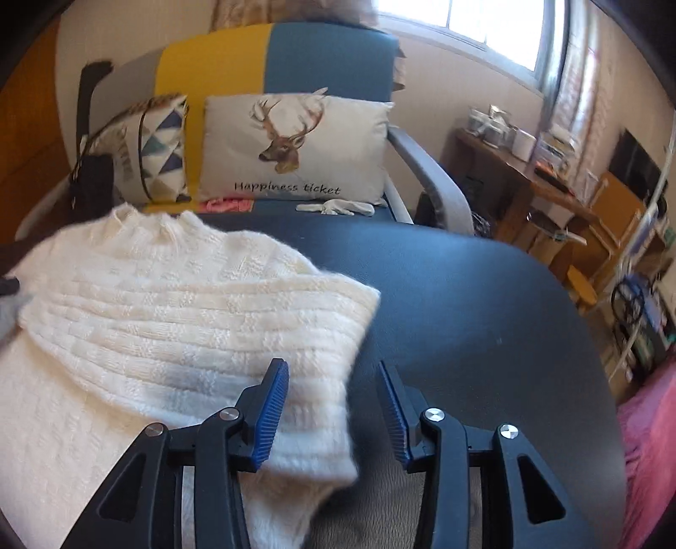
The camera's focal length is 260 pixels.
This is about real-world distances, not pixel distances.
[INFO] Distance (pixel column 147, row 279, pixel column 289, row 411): 175 mm
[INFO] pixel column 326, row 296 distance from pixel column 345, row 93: 684 mm
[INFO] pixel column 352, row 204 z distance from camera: 635 mm
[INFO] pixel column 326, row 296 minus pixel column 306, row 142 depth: -357 mm
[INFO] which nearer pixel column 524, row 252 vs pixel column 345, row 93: Pixel column 524, row 252
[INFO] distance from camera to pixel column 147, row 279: 193 mm
